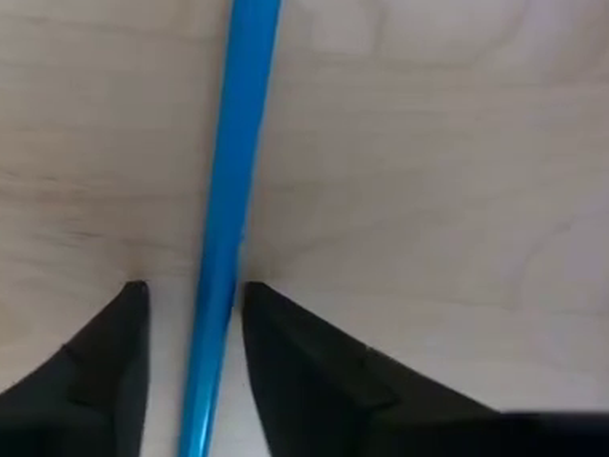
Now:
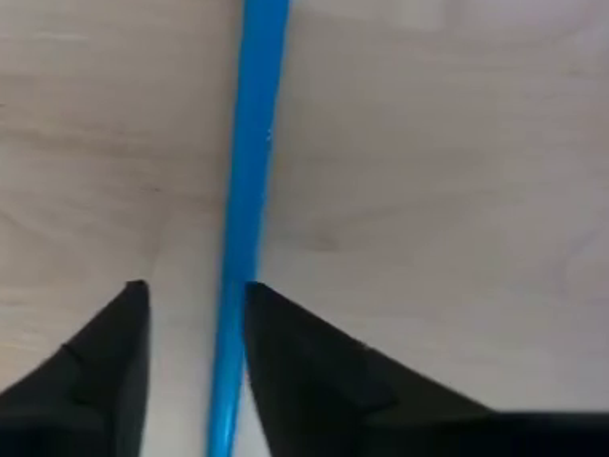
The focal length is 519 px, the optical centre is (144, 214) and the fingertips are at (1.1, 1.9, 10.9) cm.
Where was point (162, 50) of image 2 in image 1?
[92, 91]
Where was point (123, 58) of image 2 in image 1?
[51, 101]
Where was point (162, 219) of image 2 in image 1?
[111, 267]
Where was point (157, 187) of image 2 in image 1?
[102, 234]
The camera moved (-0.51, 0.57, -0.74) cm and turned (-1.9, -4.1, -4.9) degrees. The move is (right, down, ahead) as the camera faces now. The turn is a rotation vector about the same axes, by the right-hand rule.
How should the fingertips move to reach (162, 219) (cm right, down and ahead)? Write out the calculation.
In image 1: (111, 267)
Lens distortion: small
Without the rotation = (111, 267) rotated by (1.9, 4.1, 4.9) degrees = (145, 248)
Shift in y = 248 - 219 = 29 px
Pixels from centre = 248 - 214 = 34 px
Depth = (focal length * move down - pixels from centre * move ahead) / shift = (519 * 0.57 - 34 * (-0.74)) / 29 = (295.83 - (-25.16)) / 29 = 320.99 / 29 = 11.1 cm
Right of the camera = (x - centre x) * depth / focal length = (162 - 144) * 11.1 / 519 = 0.4 cm
Down from the camera = (y - centre y) * depth / focal length = (219 - 214) * 11.1 / 519 = 0.1 cm
Offset = (right, down, depth) - fingertips = (0.4, 0.1, 11.1) - (1.1, 1.9, 10.9) = (-0.7, -1.8, 0.2) cm
Between the fingers? maybe
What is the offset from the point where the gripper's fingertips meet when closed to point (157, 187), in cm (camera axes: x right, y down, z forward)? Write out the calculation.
In image 1: (102, 234)
Lens distortion: small
Without the rotation = (102, 234) rotated by (1.9, 4.1, 4.9) degrees = (138, 215)
Shift in y = 215 - 187 = 28 px
Pixels from centre = 215 - 214 = 1 px
Depth = (focal length * move down - pixels from centre * move ahead) / shift = (519 * 0.57 - 1 * (-0.74)) / 28 = (295.83 - (-0.74)) / 28 = 296.57 / 28 = 10.6 cm
Right of the camera = (x - centre x) * depth / focal length = (157 - 144) * 10.6 / 519 = 0.3 cm
Down from the camera = (y - centre y) * depth / focal length = (187 - 214) * 10.6 / 519 = -0.6 cm
Offset = (right, down, depth) - fingertips = (0.3, -0.6, 10.6) - (1.1, 1.9, 10.9) = (-0.8, -2.5, -0.3) cm
Between the fingers? no
